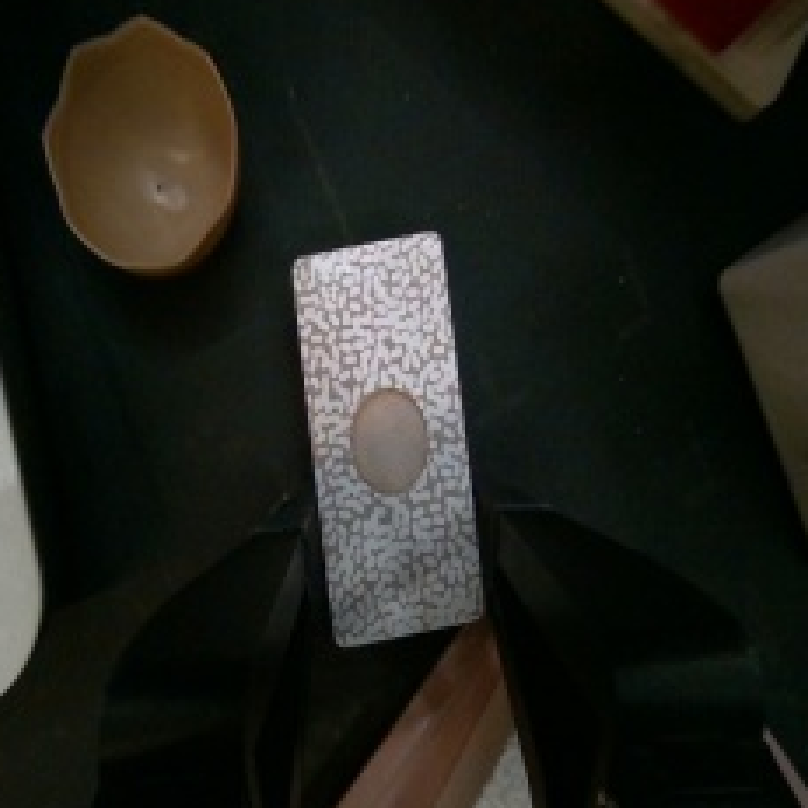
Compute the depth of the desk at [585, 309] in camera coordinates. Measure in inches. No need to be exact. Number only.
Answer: 6
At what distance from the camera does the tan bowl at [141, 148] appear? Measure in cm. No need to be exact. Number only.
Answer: 14
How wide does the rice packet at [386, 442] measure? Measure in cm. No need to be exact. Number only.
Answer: 3
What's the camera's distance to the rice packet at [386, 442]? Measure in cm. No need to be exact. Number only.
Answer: 12
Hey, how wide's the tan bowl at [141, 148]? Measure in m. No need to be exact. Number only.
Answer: 0.04
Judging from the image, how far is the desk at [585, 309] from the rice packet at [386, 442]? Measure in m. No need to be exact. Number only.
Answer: 0.07
